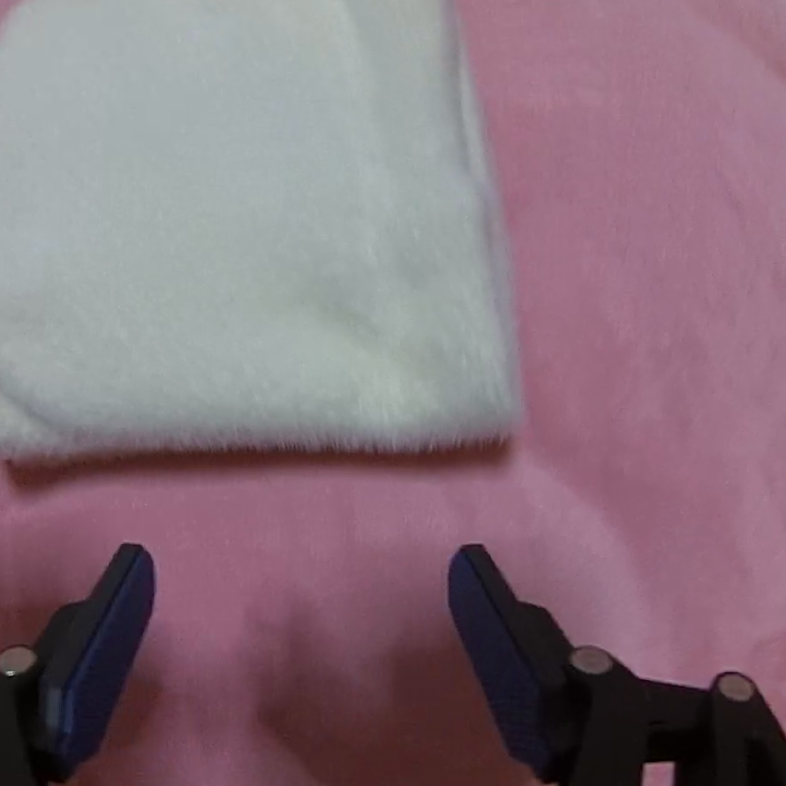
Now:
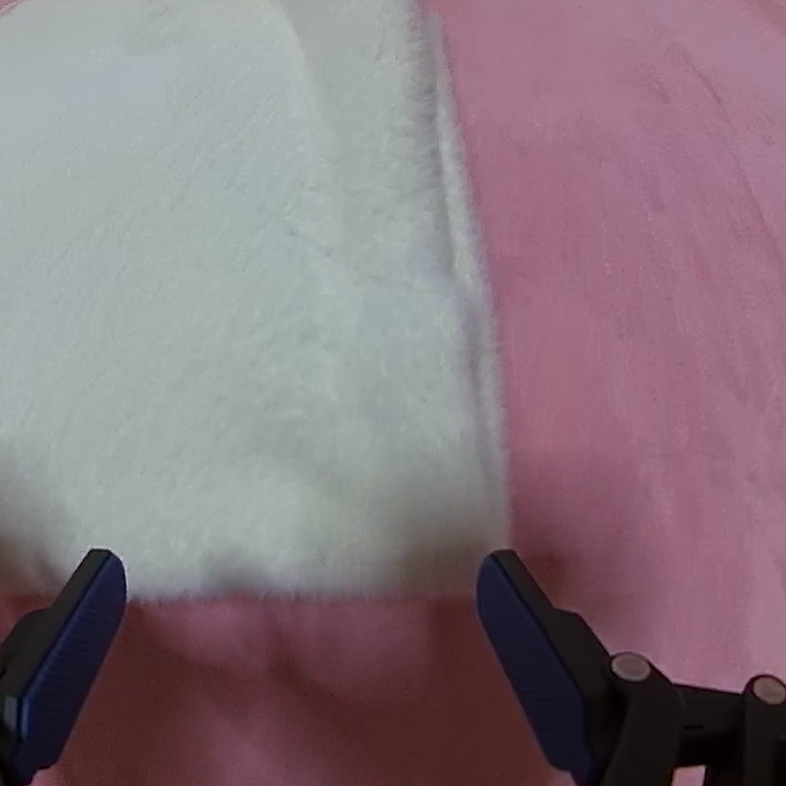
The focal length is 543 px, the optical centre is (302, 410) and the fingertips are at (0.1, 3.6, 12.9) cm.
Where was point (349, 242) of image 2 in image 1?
[388, 149]
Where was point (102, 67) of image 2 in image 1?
[170, 24]
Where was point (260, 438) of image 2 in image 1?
[306, 291]
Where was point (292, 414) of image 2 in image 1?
[335, 272]
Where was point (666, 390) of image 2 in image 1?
[649, 301]
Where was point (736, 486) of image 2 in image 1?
[716, 388]
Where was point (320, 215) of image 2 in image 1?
[364, 133]
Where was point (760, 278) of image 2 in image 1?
[729, 229]
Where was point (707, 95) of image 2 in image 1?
[688, 91]
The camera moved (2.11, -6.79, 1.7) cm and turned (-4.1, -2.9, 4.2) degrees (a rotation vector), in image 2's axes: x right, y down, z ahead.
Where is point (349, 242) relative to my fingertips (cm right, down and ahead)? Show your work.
In image 1: (388, 149)
Lens distortion: too large to triangulate
Depth ≈ 18.4 cm
Right of the camera ≈ 1.6 cm
Down from the camera ≈ -5.9 cm
Offset = (right, down, depth) − fingertips = (1.6, -5.9, 18.4) − (0.1, 3.6, 12.9) = (1.5, -9.5, 5.5) cm
Is that point where the fingertips would close? no
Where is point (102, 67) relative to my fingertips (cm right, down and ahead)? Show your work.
In image 1: (170, 24)
Lens distortion: too large to triangulate
Depth ≈ 22.2 cm
Right of the camera ≈ -10.2 cm
Down from the camera ≈ -17.4 cm
Offset = (right, down, depth) − fingertips = (-10.2, -17.4, 22.2) − (0.1, 3.6, 12.9) = (-10.3, -21.0, 9.3) cm
Is that point where the fingertips would close? no
